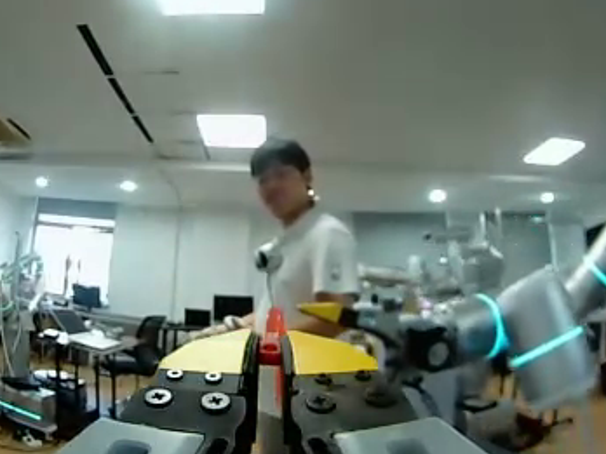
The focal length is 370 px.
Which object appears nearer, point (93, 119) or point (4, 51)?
point (4, 51)

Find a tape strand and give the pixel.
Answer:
(270, 353)

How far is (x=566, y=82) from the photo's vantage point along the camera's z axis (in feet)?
7.89

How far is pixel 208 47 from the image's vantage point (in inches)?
82.76

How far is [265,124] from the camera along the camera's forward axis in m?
3.17

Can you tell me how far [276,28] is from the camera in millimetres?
1972

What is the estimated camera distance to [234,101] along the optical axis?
109.28 inches

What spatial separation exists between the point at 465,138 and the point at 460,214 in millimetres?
2597

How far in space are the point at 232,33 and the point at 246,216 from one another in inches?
132.96

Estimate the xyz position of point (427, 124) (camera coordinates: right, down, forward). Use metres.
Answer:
(1.181, -0.928, 3.227)

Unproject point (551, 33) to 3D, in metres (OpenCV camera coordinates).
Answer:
(1.758, -1.234, 1.858)

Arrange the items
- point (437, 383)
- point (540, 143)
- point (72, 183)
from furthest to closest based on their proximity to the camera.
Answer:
1. point (72, 183)
2. point (540, 143)
3. point (437, 383)

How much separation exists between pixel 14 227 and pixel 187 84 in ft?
14.36

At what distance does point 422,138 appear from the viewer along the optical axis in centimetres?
349.6

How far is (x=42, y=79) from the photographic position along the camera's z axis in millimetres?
2164

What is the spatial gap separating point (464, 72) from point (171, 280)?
440.2 centimetres

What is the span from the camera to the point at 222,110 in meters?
2.88

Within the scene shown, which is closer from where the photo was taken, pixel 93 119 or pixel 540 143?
pixel 93 119
